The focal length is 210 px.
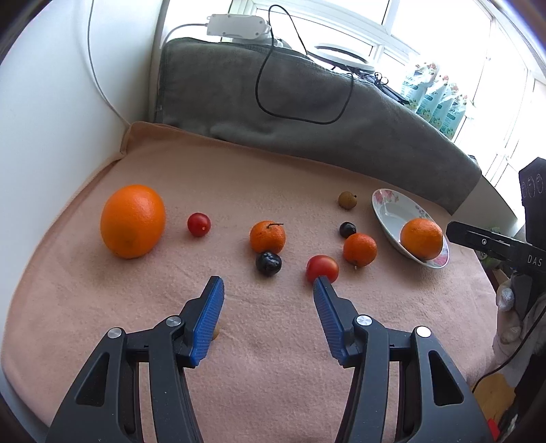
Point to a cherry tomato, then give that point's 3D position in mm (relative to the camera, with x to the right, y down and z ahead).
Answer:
(199, 224), at (-69, -2, 200)

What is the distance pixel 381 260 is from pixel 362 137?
0.220m

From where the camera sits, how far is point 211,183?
279mm

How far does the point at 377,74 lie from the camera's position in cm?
35.5

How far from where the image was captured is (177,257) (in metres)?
0.185

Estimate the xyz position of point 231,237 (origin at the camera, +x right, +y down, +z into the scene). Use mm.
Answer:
(-40, 11, 222)

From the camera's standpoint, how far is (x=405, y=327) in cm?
17.9

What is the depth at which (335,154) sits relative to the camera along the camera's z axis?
35.4 cm

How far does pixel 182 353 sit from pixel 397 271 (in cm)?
27.6

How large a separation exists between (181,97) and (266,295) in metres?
0.350

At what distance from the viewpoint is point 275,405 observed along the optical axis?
0.364 feet

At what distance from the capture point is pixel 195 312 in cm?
8.2

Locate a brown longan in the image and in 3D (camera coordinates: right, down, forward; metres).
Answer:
(347, 199), at (0.121, -0.041, 0.305)

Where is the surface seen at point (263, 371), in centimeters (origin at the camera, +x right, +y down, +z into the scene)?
(-0.4, 10.9, 13.1)

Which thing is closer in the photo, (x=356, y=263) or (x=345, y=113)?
(x=356, y=263)

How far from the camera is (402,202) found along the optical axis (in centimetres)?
34.8

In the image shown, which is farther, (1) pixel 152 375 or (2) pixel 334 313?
(2) pixel 334 313

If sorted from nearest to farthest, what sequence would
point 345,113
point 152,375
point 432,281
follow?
point 152,375, point 432,281, point 345,113

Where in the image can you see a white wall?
(51,119)

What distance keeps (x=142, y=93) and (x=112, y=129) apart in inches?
3.99

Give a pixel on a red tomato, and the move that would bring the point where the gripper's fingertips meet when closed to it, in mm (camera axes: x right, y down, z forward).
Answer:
[322, 269], offset (51, 6, 61)
